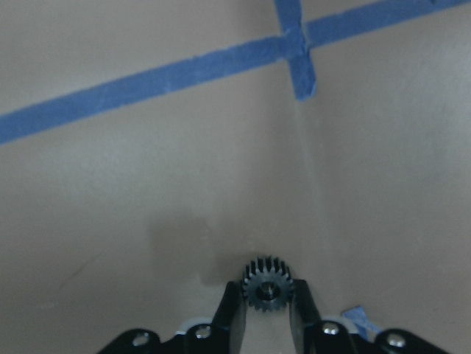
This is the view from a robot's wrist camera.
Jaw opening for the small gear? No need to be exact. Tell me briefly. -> Width-wise, the small gear comes in at 22 millimetres.
